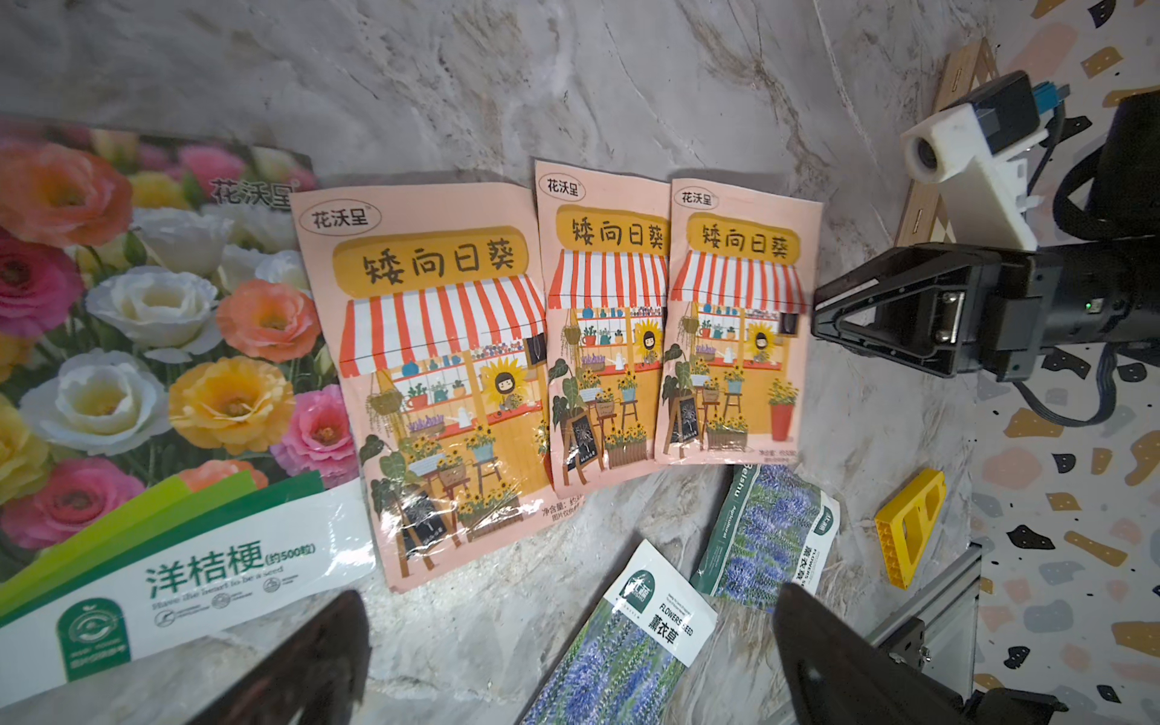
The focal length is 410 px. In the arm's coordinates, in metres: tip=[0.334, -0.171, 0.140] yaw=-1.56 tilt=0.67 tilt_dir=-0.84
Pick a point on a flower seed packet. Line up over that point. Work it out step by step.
Flower seed packet: pixel (420, 258)
Spot straight below the gripper: (445, 477)
Offset right in the picture ≈ -0.011 m
Offset up in the picture ≈ 0.097 m
Picture right, in the arm's axes = (cos(yaw), sin(yaw)) = (cos(-1.56), sin(-1.56)) = (0.011, -1.000)
Picture up, in the arm's axes = (-sin(yaw), cos(yaw)) = (1.000, 0.011)
Move = offset right × picture right + offset up × picture up = -0.011 × (0.011, -1.000) + 0.097 × (1.000, 0.011) = (0.097, 0.012) m
New position = tip + move = (0.334, -0.171) + (0.097, 0.012) = (0.431, -0.159) m
Distance to move = √(0.097² + 0.012²) = 0.098 m
Lined up already (within 0.02 m)? 0.098 ≥ 0.02, so no
